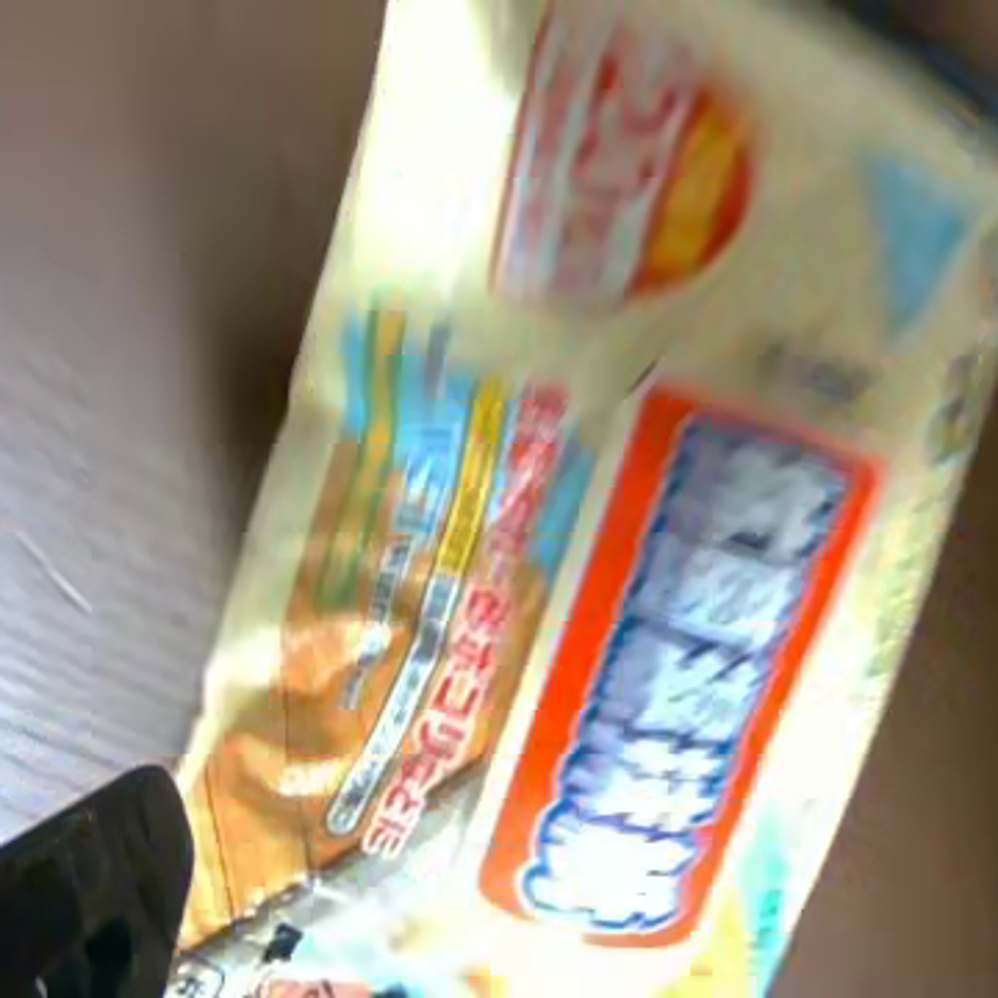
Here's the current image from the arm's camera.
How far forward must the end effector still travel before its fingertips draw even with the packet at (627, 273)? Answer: 6.1 centimeters.
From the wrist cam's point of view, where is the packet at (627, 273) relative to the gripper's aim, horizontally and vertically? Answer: Right: 0.2 centimeters and up: 4.6 centimeters.
